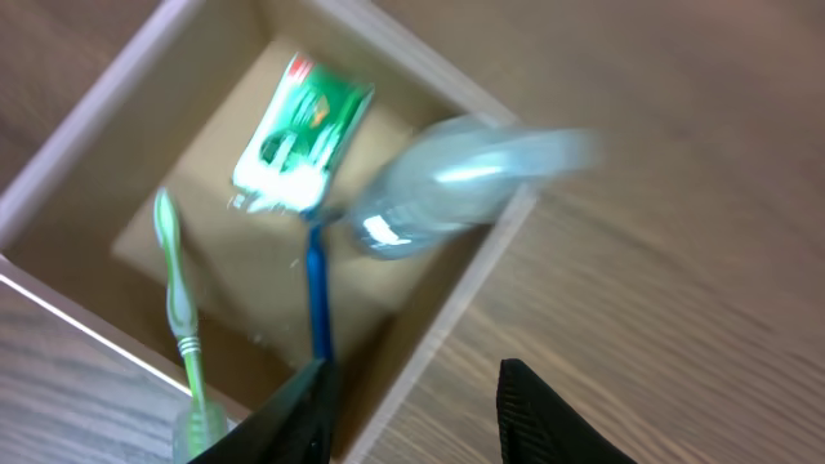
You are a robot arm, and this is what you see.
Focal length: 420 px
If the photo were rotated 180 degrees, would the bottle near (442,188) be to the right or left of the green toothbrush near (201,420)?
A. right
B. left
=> B
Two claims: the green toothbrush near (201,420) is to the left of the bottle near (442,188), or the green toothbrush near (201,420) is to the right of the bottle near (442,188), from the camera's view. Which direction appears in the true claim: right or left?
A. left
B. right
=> A
